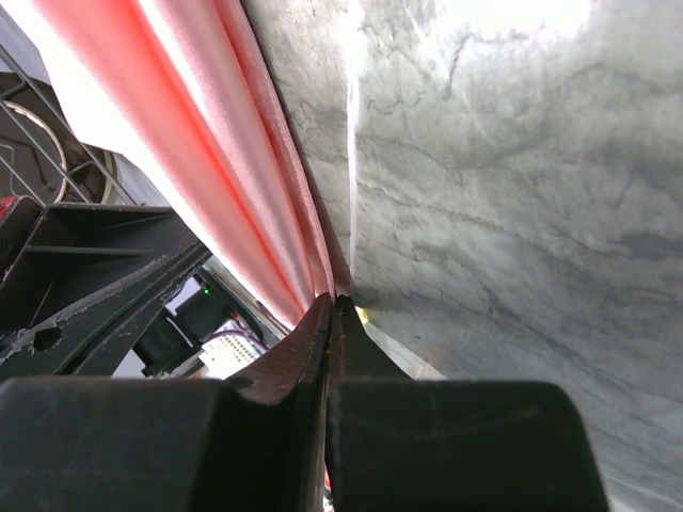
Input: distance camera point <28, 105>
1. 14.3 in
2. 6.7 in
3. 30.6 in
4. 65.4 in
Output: 1
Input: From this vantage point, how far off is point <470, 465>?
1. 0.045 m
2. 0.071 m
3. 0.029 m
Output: 3
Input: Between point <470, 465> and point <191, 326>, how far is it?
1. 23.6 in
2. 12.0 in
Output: 1
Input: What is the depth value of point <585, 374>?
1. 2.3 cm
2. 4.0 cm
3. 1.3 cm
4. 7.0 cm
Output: 4
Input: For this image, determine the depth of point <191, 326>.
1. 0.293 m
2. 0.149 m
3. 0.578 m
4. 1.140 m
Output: 3
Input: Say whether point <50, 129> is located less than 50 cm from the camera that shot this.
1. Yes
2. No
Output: 1
